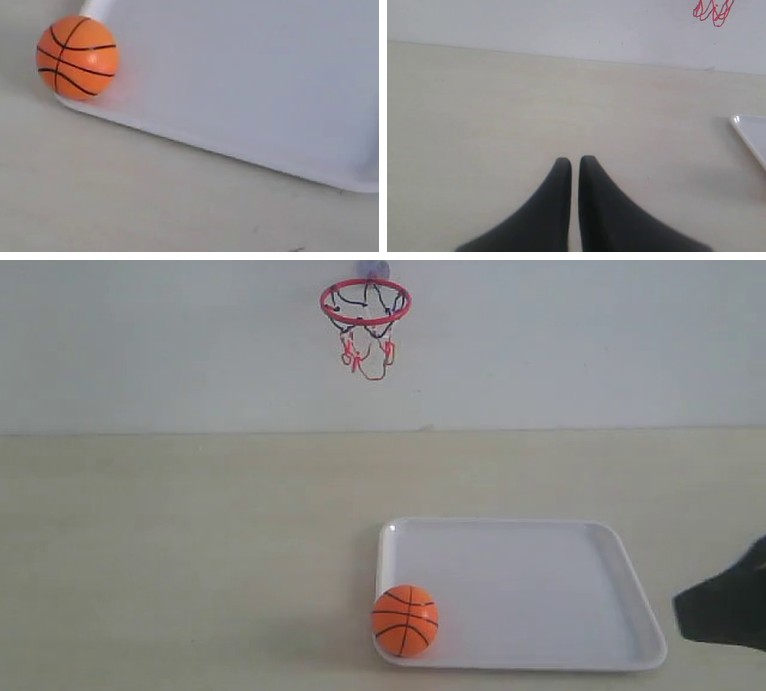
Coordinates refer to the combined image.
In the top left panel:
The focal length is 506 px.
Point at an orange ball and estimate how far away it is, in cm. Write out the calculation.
Position in the image: (77, 57)
Opposite edges: (59, 95), (97, 19)
Apparent size = sqrt((97 - 59)^2 + (95 - 19)^2) = 85 px
True size: about 5.9 cm
Distance = focal length * true size / apparent size = 506 * 5.9 / 85 = 35.1 cm
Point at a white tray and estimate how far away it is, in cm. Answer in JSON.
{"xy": [371, 177], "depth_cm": 31.3}
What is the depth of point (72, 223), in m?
0.36
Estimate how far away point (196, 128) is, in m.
0.36
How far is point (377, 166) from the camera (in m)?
0.32
